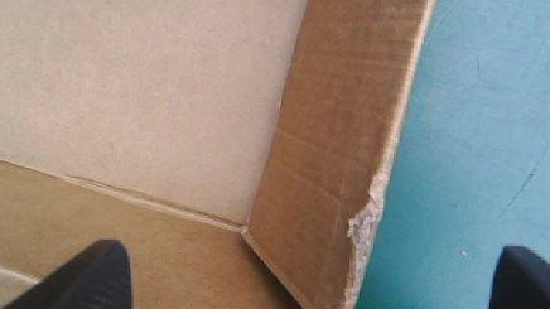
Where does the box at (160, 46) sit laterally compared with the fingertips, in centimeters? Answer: left by 7.0 cm
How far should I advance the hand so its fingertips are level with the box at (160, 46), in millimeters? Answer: about 190 mm
